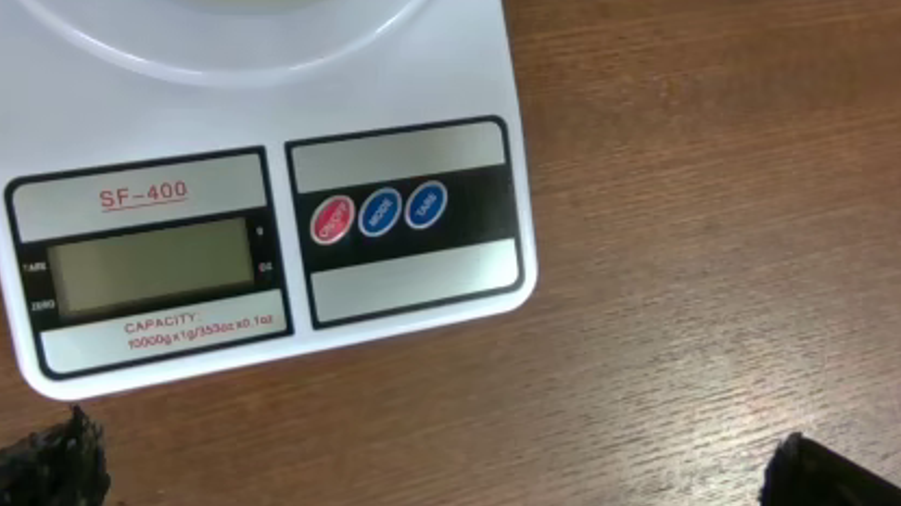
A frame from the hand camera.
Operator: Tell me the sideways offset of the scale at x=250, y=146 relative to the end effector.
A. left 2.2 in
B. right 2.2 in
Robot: A
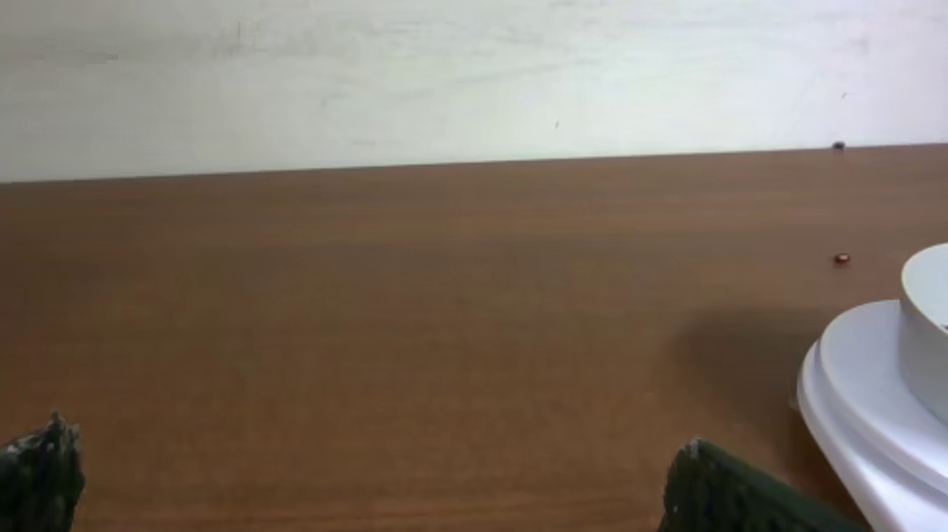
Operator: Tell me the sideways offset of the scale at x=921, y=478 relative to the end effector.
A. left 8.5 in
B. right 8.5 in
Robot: B
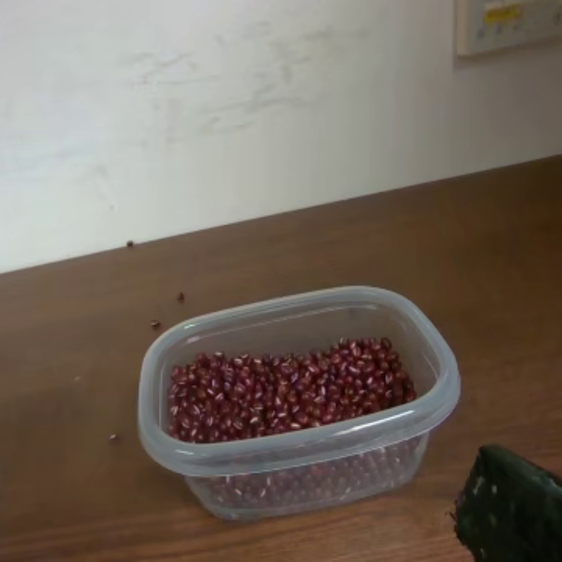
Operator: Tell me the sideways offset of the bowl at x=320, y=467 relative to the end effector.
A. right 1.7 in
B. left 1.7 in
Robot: A
